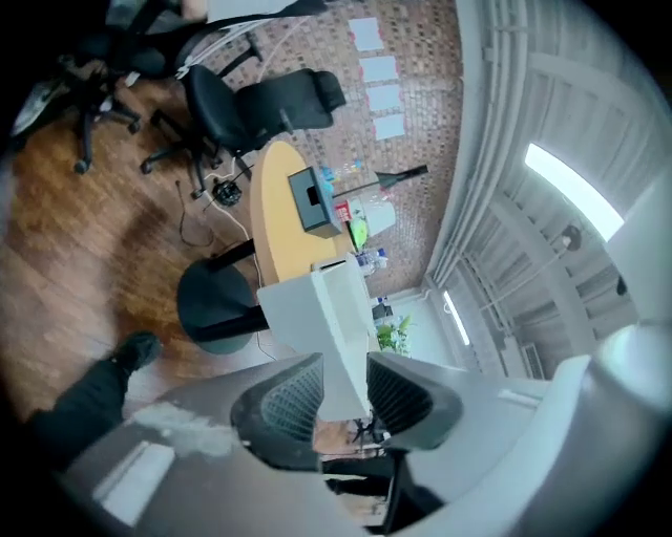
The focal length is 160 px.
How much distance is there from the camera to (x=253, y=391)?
0.176ft

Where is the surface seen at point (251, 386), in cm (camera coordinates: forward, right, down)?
(5.7, -4.1, 5.5)

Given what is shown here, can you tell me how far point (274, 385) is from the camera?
61mm

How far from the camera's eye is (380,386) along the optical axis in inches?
3.38

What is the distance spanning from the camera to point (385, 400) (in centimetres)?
7.8

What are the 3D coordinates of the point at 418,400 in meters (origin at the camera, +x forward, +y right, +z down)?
(0.055, 0.035, 0.060)

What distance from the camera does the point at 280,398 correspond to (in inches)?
2.41

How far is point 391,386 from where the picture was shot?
0.075 metres

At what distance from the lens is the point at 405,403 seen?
2.44 inches

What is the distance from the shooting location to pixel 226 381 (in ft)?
0.183

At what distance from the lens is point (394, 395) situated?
2.79 inches
